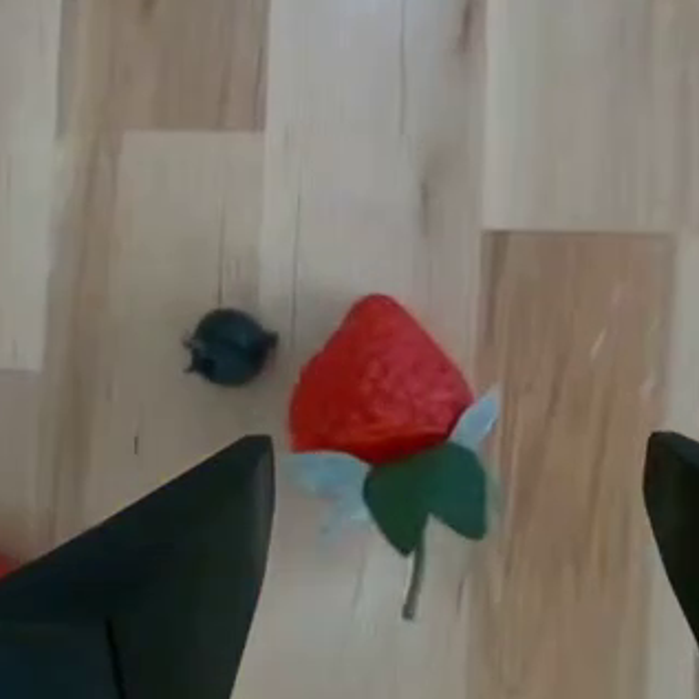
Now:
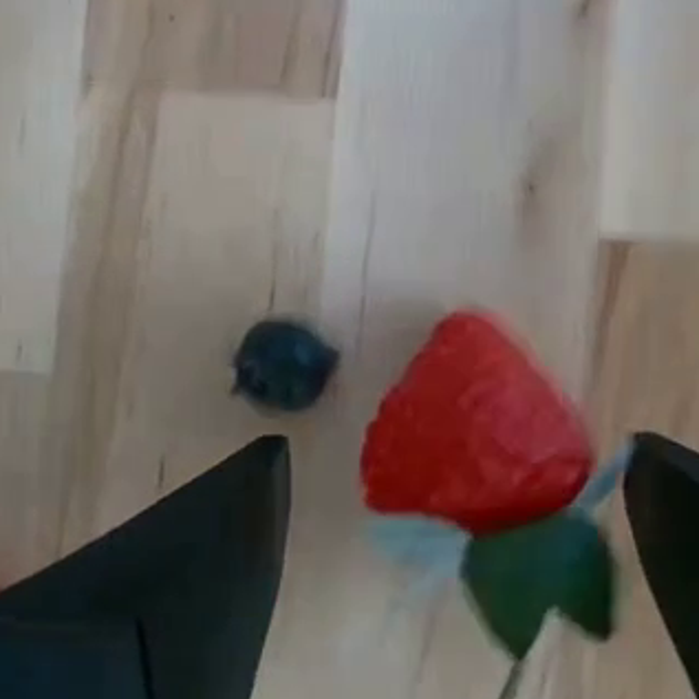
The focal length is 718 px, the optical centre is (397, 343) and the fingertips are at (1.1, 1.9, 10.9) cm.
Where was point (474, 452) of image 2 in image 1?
[373, 401]
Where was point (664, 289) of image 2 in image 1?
[539, 269]
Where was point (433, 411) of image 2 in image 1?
[341, 371]
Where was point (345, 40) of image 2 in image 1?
[268, 82]
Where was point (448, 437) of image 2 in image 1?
[353, 391]
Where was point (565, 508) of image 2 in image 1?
[445, 441]
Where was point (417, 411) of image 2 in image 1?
[332, 373]
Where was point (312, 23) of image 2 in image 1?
[241, 67]
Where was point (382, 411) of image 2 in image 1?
[303, 375]
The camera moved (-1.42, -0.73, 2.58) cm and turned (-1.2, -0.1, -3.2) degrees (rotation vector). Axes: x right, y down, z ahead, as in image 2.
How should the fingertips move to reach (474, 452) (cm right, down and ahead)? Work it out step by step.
In image 1: (373, 401)
Lens distortion: small
Without the rotation = (373, 401) rotated by (1.2, 0.1, 3.2) degrees = (372, 385)
Parallax in x = 372 - 474 = -102 px
Pixels from centre = 372 - 397 = -25 px
Depth = (focal length * move right - pixels from centre * move ahead) / parallax = (718 * (-1.42) - (-25) * 2.58) / (-102) = (-1019.56 - (-64.5)) / (-102) = -955.06 / (-102) = 9.4 cm
Right of the camera = (x - centre x) * depth / focal length = (474 - 397) * 9.4 / 718 = 1.0 cm
Down from the camera = (y - centre y) * depth / focal length = (452 - 343) * 9.4 / 718 = 1.4 cm
Offset = (right, down, depth) - fingertips = (1.0, 1.4, 9.4) - (1.1, 1.9, 10.9) = (-0.1, -0.5, -1.5) cm
Is that point where the fingertips would close? yes
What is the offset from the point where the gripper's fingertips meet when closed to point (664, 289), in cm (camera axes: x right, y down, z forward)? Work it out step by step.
In image 1: (539, 269)
Lens distortion: small
Without the rotation = (539, 269) rotated by (1.2, 0.1, 3.2) degrees = (545, 262)
Parallax in x = 545 - 664 = -119 px
Pixels from centre = 545 - 397 = 148 px
Depth = (focal length * move right - pixels from centre * move ahead) / parallax = (718 * (-1.42) - 148 * 2.58) / (-119) = (-1019.56 - 381.84) / (-119) = -1401.4 / (-119) = 11.8 cm
Right of the camera = (x - centre x) * depth / focal length = (664 - 397) * 11.8 / 718 = 4.4 cm
Down from the camera = (y - centre y) * depth / focal length = (289 - 343) * 11.8 / 718 = -0.9 cm
Offset = (right, down, depth) - fingertips = (4.4, -0.9, 11.8) - (1.1, 1.9, 10.9) = (3.3, -2.8, 0.9) cm
Is that point where the fingertips would close? no
